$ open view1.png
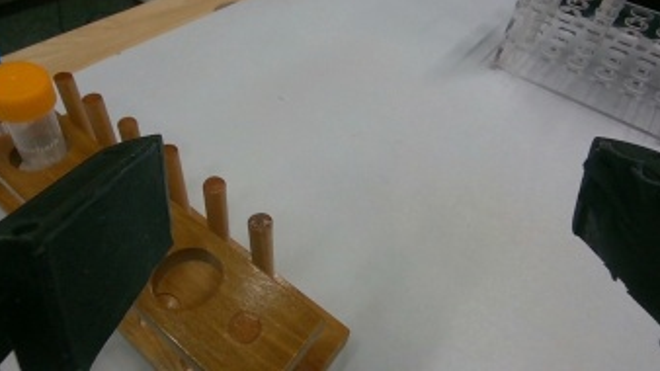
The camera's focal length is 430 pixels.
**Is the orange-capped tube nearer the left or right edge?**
Left

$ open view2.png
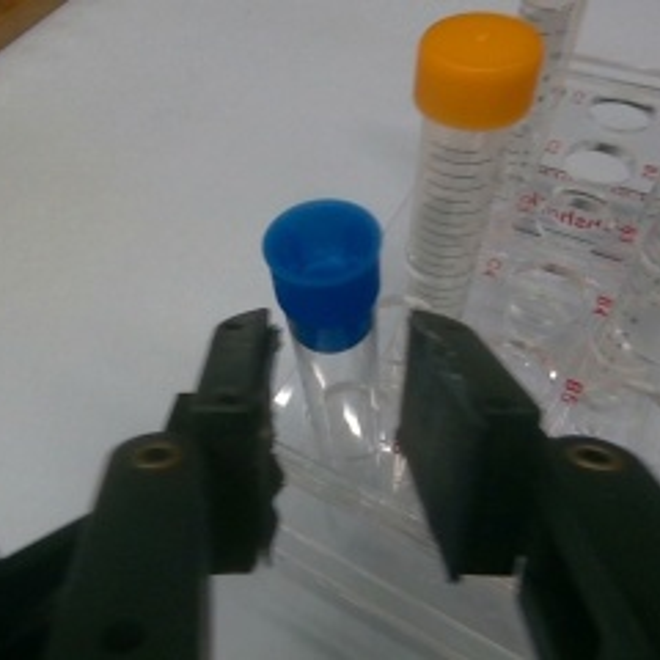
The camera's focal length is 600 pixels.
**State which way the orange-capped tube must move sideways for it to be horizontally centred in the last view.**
Left

